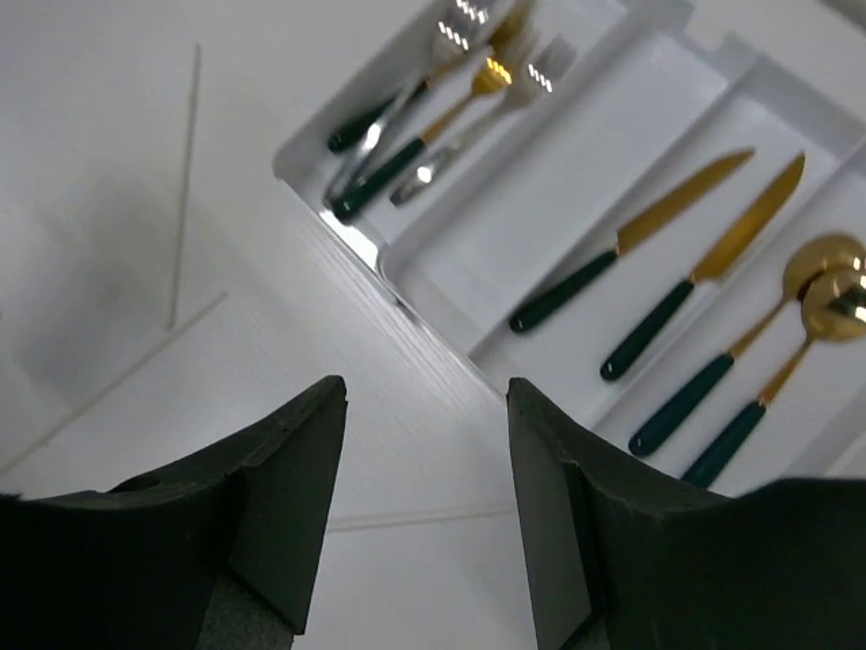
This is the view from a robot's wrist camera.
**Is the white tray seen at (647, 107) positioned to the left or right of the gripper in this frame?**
right

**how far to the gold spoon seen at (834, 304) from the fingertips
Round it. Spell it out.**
twenty-eight centimetres

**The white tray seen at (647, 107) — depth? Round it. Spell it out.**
thirty-six centimetres

